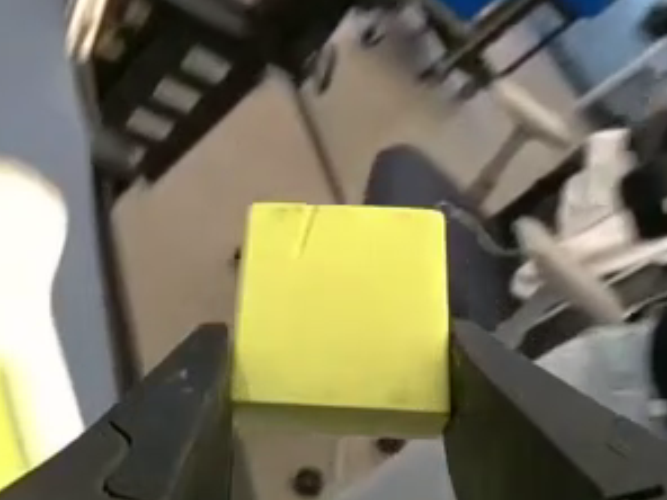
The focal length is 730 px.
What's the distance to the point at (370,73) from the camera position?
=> 334.2 centimetres
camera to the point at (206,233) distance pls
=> 181.4 centimetres
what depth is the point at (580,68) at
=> 409.8 centimetres
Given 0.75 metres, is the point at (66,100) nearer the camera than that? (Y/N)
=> Y
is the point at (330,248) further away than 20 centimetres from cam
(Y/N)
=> N
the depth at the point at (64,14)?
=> 46.8 centimetres
